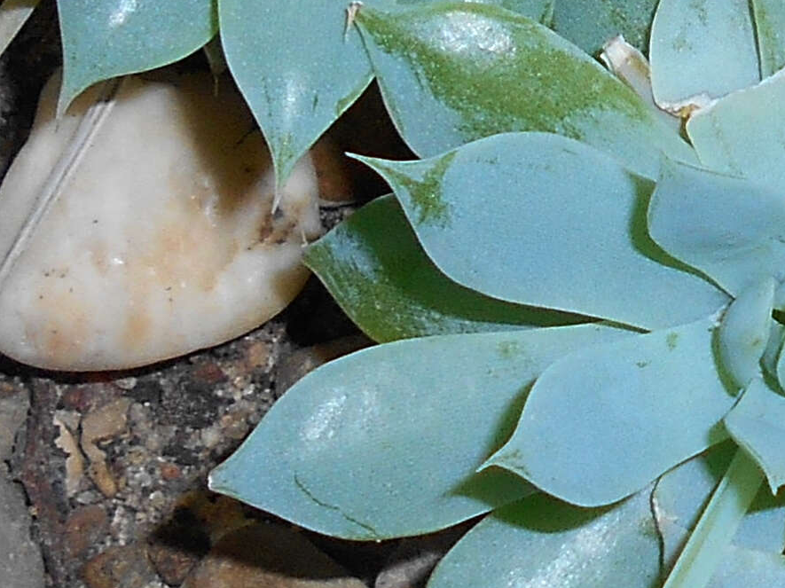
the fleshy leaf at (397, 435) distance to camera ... 11.4 inches.
